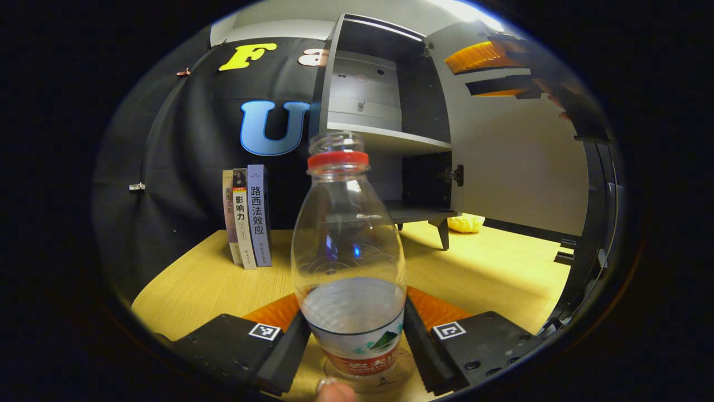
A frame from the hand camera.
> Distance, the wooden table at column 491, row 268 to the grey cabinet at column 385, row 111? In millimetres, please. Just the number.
708
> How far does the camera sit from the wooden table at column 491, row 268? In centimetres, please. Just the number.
33.0
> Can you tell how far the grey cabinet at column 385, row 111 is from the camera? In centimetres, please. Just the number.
62.1
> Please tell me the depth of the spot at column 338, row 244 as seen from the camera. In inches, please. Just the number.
3.1
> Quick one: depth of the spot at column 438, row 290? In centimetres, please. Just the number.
28.6
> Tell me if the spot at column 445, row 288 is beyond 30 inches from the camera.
no
